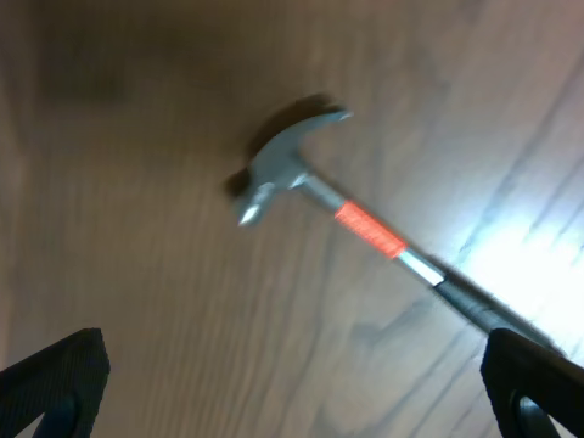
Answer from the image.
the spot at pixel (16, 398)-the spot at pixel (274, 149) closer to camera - the spot at pixel (16, 398)
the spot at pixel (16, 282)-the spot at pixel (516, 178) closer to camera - the spot at pixel (516, 178)
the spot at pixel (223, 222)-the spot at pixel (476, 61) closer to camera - the spot at pixel (476, 61)
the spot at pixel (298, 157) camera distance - 7in
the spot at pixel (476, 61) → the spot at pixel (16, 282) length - 10in
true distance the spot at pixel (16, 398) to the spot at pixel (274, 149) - 5in
